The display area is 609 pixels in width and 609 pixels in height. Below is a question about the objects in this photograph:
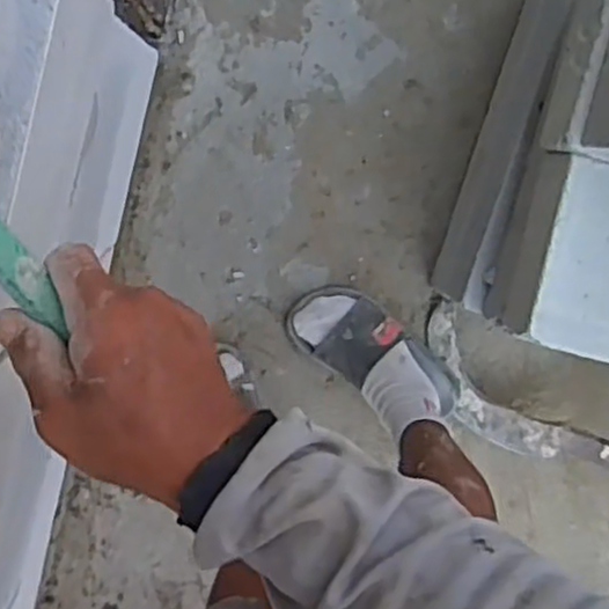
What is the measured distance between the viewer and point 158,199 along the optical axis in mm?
1061

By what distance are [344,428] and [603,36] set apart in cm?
63.4

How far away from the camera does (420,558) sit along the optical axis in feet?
1.101

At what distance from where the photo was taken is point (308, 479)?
34.5 centimetres

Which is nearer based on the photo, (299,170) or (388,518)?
(388,518)

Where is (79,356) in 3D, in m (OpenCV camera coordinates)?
(-0.095, 0.020, 0.344)

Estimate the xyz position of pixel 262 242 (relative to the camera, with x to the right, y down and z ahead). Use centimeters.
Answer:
(-5.8, -8.9, 108.8)

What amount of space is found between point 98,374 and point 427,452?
622mm

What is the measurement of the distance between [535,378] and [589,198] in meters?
0.428

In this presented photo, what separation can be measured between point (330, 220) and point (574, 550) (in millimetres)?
601

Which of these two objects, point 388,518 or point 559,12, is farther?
point 559,12

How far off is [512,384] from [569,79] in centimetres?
49.0

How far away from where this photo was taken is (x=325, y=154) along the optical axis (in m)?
1.078

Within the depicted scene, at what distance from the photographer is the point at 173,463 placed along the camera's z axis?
1.125 ft

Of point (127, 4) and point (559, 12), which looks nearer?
point (127, 4)

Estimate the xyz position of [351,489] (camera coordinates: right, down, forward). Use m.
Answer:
(0.019, 0.073, 0.341)

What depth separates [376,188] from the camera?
1.092 metres

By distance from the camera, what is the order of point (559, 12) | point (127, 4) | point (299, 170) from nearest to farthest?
point (127, 4)
point (559, 12)
point (299, 170)

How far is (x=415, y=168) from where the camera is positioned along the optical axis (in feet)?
3.542

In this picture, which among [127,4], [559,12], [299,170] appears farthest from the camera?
[299,170]

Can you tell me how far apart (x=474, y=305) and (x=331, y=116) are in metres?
0.320

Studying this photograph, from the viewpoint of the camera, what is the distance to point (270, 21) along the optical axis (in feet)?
3.382

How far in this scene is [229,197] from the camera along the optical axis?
106.8 centimetres
